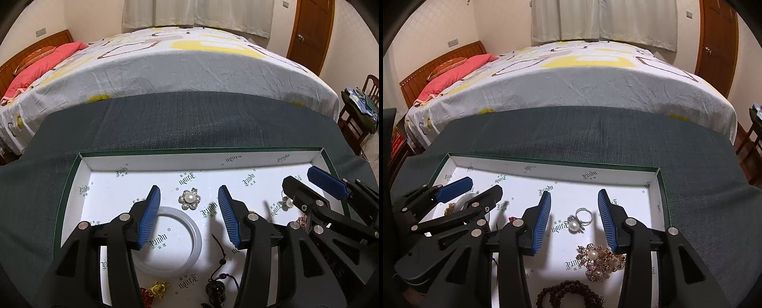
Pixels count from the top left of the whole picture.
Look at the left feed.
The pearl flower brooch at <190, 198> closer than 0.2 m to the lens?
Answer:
yes
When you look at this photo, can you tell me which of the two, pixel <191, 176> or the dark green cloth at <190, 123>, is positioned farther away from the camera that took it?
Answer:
the dark green cloth at <190, 123>
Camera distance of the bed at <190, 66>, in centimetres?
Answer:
29.0 cm
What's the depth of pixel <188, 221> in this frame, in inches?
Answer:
5.0 in
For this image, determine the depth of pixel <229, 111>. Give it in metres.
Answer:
0.266 m
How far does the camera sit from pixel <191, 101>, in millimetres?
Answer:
283 mm
